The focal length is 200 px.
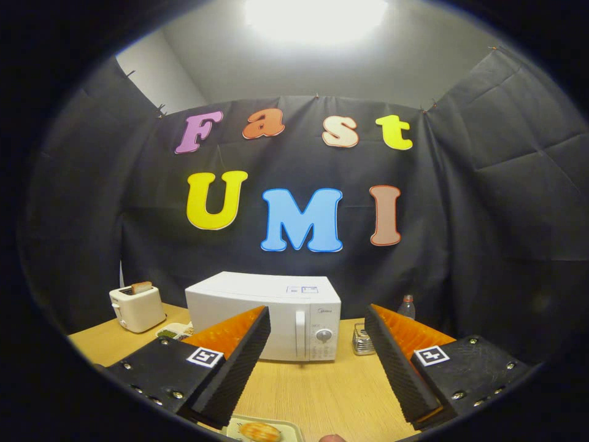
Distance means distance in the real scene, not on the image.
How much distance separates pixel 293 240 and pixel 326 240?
0.443 feet

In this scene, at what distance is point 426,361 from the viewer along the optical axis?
0.166 feet

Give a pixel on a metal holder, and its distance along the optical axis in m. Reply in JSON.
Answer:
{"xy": [362, 341], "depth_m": 0.448}

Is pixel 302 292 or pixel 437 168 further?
pixel 437 168

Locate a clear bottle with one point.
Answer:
[406,306]

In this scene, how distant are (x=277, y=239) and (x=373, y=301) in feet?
1.69

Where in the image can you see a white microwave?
(272, 314)

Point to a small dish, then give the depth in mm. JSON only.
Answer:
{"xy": [172, 332], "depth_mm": 501}

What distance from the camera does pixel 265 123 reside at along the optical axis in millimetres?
931

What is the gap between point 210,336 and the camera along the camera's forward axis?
9.5 cm

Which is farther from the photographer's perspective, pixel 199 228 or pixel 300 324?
pixel 199 228

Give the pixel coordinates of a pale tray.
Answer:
[284,425]

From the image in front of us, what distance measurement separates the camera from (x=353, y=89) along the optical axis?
127.1cm

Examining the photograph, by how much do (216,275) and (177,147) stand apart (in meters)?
0.85

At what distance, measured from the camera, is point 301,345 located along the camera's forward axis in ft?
1.30

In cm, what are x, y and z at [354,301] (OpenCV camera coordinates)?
(24.6, 39.4, 76.2)

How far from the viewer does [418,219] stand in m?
0.76

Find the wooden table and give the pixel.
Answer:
(315, 393)

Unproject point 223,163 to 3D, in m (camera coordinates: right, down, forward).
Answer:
(-0.351, -0.318, 0.902)

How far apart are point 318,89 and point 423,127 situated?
98.6 cm

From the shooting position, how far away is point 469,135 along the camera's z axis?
52.4cm

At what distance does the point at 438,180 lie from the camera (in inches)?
29.58
